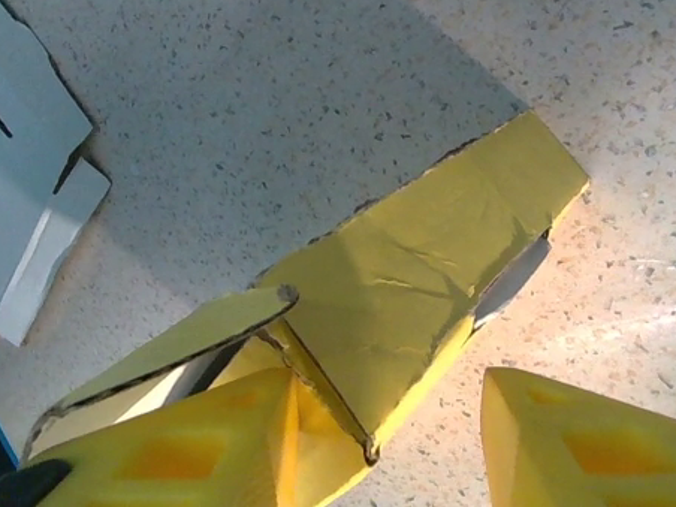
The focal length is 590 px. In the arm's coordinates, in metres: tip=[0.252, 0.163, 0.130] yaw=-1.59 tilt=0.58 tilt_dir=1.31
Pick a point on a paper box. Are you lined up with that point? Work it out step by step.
Paper box: at (370, 310)
Where the gripper would land: (408, 381)
Gap right in the image ≈ -0.011 m
Gap up in the image ≈ 0.007 m
Image right, in the arm's axes = (cos(yaw), sin(yaw)) = (cos(-1.59), sin(-1.59)) = (-0.019, -1.000)
Image up, in the arm's axes = (-sin(yaw), cos(yaw)) = (1.000, -0.019)
Move = gap right × image right + gap up × image up = -0.011 × (-0.019, -1.000) + 0.007 × (1.000, -0.019) = (0.007, 0.011) m
Goal = tip + move = (0.252, 0.163) + (0.007, 0.011) = (0.259, 0.174) m
Distance to move = √(0.007² + 0.011²) = 0.013 m
Lined up (within 0.02 m)? 0.013 < 0.02, so yes
